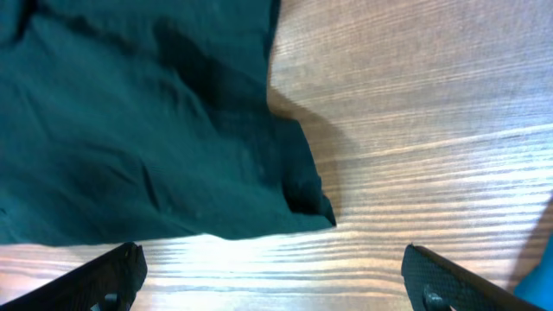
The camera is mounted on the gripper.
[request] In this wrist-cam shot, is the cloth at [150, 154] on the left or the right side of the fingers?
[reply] left
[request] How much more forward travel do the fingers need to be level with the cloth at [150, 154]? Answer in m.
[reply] 0.171 meters
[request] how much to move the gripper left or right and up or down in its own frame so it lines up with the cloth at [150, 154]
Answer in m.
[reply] left: 0.119 meters, down: 0.039 meters
